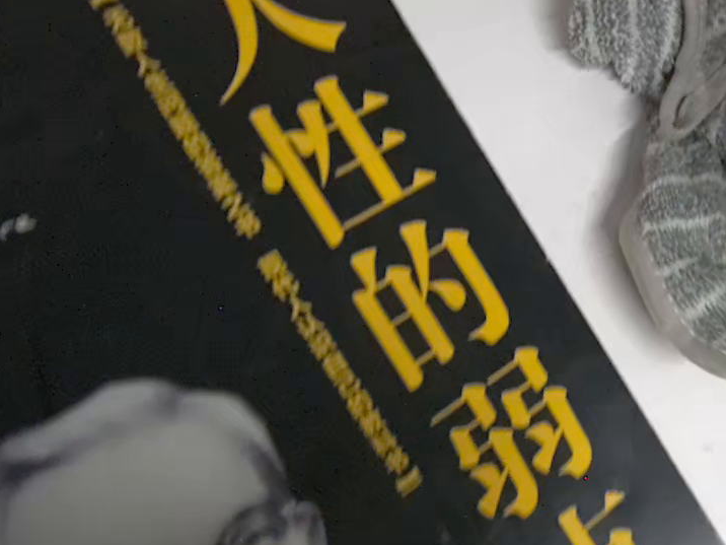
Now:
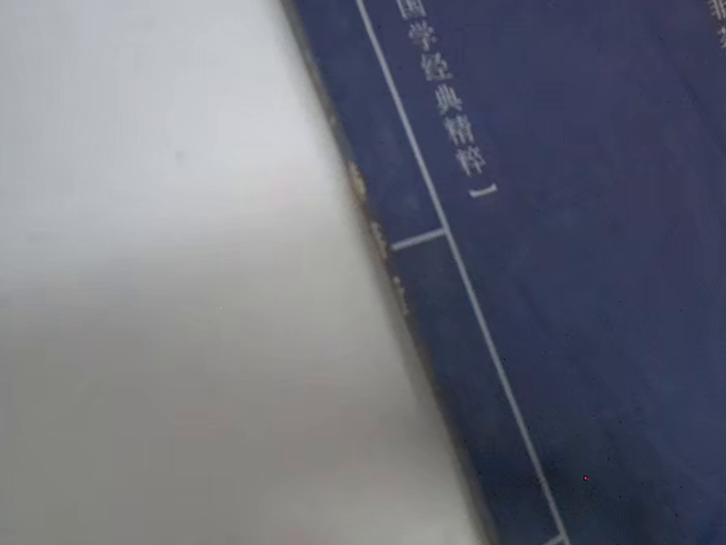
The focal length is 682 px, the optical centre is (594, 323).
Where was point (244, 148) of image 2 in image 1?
out of view
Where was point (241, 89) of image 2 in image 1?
out of view
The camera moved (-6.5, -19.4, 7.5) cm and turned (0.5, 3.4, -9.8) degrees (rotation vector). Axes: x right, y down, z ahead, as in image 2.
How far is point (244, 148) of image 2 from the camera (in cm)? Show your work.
Match in image 1: out of view, so can't triangulate
Depth: about 10.0 cm
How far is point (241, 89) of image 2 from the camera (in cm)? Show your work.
Match in image 1: out of view, so can't triangulate
Depth: about 10.1 cm
